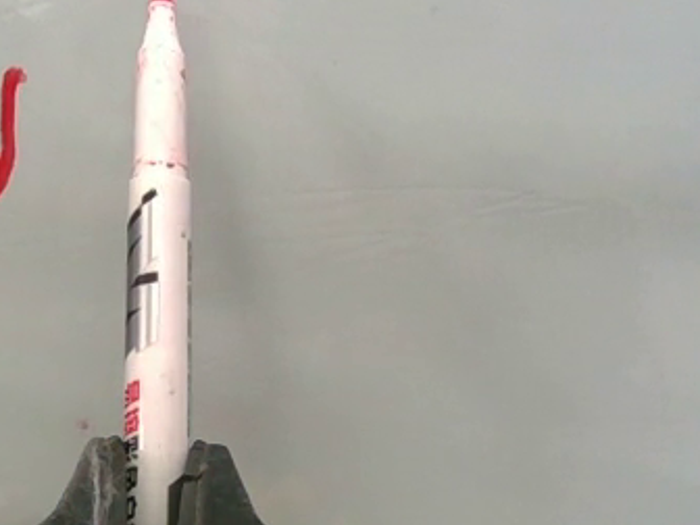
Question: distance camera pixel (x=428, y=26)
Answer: 16.4 centimeters

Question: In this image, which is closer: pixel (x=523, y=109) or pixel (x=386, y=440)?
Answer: pixel (x=523, y=109)

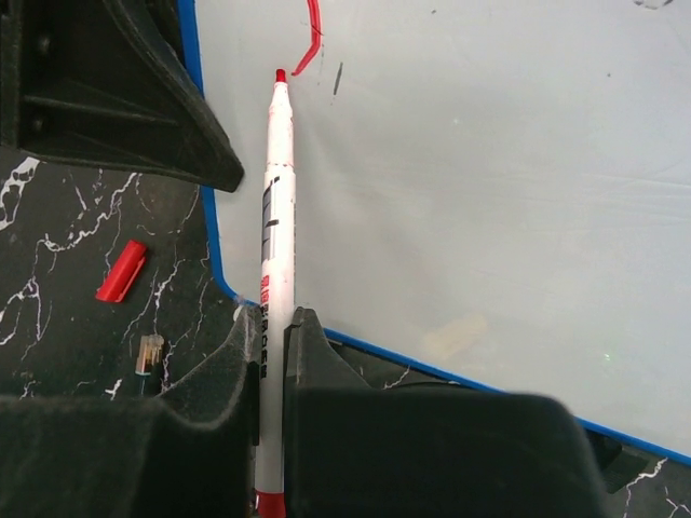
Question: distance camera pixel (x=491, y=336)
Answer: 21.9 centimeters

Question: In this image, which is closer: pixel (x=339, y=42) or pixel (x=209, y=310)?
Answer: pixel (x=339, y=42)

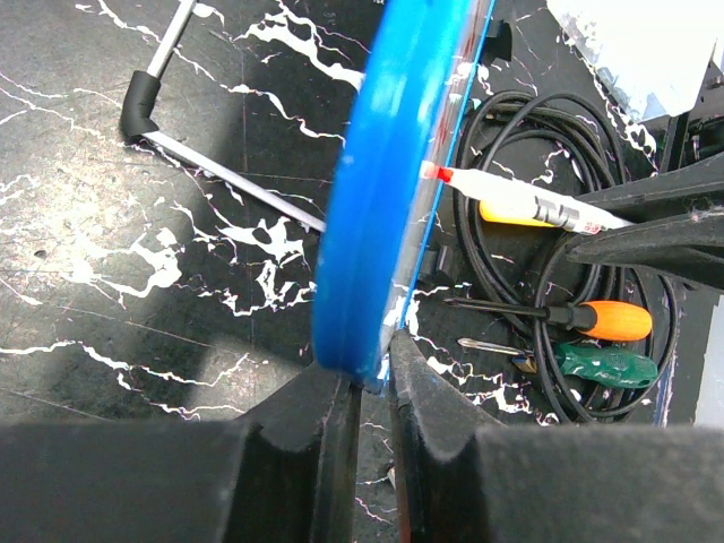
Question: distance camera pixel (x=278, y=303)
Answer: 23.1 centimeters

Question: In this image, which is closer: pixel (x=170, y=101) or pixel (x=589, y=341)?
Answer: pixel (x=170, y=101)

